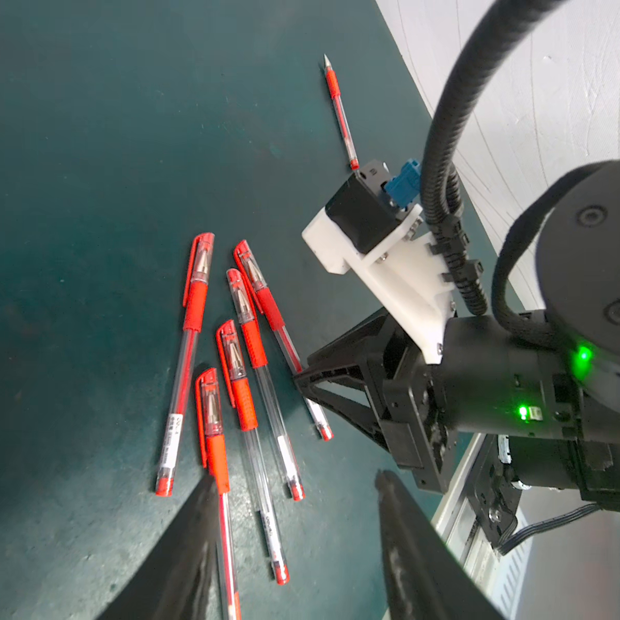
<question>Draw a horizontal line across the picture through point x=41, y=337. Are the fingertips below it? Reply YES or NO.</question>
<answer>YES</answer>
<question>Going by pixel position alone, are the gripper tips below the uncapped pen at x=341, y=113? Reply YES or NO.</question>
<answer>YES</answer>
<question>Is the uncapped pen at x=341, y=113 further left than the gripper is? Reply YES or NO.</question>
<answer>NO</answer>
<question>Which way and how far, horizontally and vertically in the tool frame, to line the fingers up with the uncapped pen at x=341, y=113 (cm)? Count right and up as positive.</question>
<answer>4.8, 8.6</answer>
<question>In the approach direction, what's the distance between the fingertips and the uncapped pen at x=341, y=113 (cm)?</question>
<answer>36.2</answer>
